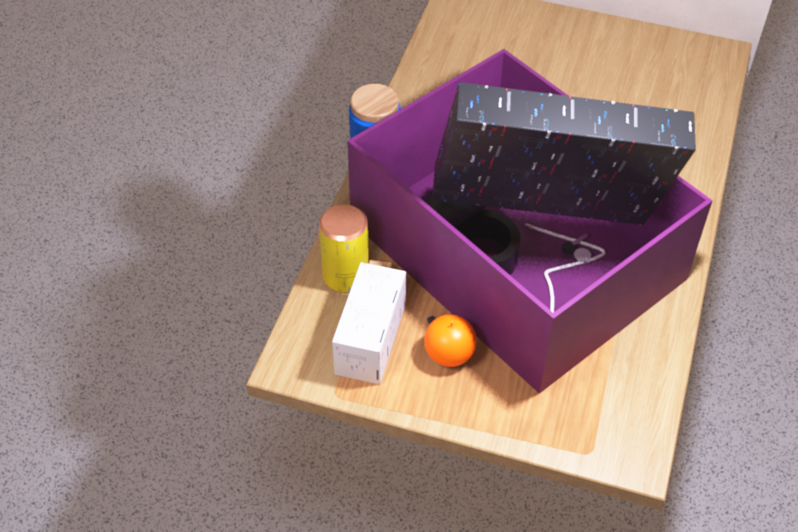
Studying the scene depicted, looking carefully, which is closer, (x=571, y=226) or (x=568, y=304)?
(x=568, y=304)

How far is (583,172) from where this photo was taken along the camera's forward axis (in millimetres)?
1454

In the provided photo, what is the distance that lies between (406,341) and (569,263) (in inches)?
10.71

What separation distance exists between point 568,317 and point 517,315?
7.0 cm

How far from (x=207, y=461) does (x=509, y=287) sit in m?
0.932

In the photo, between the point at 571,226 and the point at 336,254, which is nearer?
the point at 336,254

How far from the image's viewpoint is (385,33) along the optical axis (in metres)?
2.940

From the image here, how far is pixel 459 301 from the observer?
1585 millimetres

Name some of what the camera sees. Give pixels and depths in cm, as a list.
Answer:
- can (342, 245): 156.1 cm
- coin (582, 254): 168.0 cm

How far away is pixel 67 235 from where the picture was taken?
8.236ft

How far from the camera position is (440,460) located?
2169mm

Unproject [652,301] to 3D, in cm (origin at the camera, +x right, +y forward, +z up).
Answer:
(35.5, 161.9, -5.0)

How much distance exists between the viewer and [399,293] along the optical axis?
155.4cm

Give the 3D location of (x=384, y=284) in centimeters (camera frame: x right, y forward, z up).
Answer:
(-2.0, 155.7, -2.5)

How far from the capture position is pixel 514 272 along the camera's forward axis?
5.473ft

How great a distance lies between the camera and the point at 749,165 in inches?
104.54

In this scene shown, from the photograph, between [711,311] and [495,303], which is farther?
[711,311]

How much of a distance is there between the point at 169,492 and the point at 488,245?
32.61 inches
